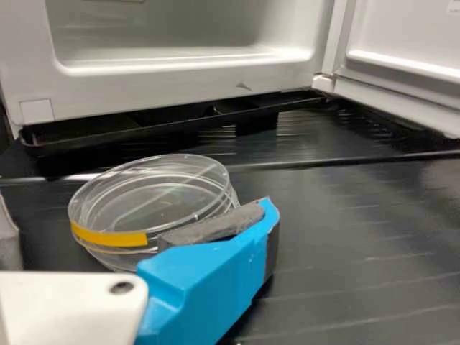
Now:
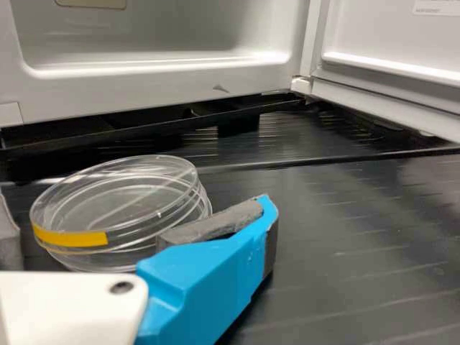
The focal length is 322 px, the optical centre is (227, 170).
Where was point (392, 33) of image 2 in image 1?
[420, 35]
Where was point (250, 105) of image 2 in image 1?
[270, 103]
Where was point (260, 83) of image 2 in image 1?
[281, 80]
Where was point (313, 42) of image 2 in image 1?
[337, 40]
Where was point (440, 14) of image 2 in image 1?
out of view
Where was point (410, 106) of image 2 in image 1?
[436, 109]
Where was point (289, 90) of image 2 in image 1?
[309, 88]
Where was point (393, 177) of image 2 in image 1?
[416, 181]
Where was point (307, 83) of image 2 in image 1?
[330, 81]
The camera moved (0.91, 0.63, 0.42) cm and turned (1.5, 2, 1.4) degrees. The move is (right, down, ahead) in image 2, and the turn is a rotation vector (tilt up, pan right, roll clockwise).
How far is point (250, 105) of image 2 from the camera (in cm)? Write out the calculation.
Same point in image 1: (270, 103)
Lens distortion: small
Without the rotation = (270, 103) rotated by (-1.5, -2, -1.4) degrees = (257, 111)
Shift in x = 257 - 250 = 7 px, too small to triangulate
Depth ≈ 37.3 cm
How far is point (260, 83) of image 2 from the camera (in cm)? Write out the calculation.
Same point in image 1: (281, 80)
Lens distortion: small
Without the rotation = (281, 80) rotated by (-1.5, -2, -1.4) degrees = (267, 88)
Shift in x = 267 - 260 = 7 px, too small to triangulate
Depth ≈ 37.4 cm
